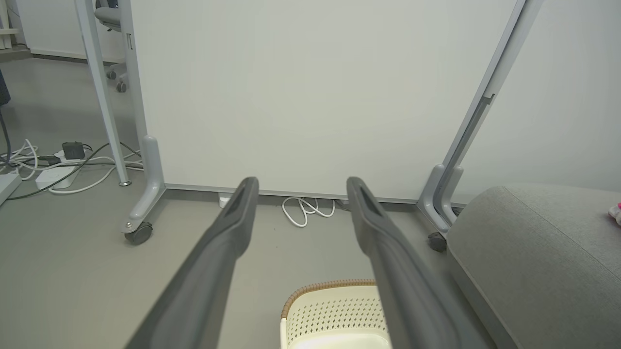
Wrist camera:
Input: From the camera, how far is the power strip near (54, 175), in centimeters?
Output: Close to 81.1 centimeters.
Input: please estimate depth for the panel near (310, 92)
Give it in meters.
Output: Looks like 0.676 meters.
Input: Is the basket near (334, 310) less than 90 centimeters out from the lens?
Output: Yes.
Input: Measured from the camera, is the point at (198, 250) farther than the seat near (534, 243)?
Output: No.
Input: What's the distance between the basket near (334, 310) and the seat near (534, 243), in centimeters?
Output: approx 41.9 centimeters
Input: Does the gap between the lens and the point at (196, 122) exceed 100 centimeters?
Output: No.
